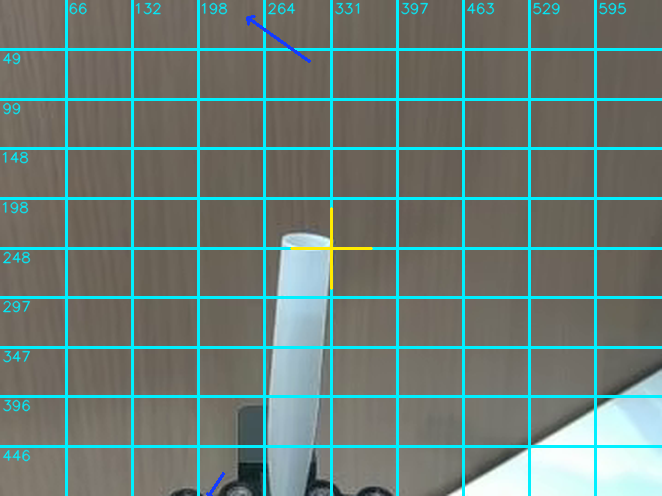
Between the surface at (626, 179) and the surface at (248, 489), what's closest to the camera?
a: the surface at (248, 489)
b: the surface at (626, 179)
a: the surface at (248, 489)
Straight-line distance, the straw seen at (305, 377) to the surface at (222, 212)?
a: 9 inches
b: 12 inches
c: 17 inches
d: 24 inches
a: 9 inches
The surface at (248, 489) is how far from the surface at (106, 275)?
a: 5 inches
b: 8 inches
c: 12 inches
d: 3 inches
b: 8 inches
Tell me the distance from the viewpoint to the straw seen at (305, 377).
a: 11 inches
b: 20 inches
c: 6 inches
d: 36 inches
c: 6 inches
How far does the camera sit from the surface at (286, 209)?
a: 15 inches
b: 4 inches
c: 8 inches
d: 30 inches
a: 15 inches
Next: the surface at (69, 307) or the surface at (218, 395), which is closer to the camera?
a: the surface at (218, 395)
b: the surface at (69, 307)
b: the surface at (69, 307)
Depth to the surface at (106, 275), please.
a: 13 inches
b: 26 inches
a: 13 inches
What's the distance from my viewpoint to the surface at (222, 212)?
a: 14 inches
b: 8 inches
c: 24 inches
a: 14 inches
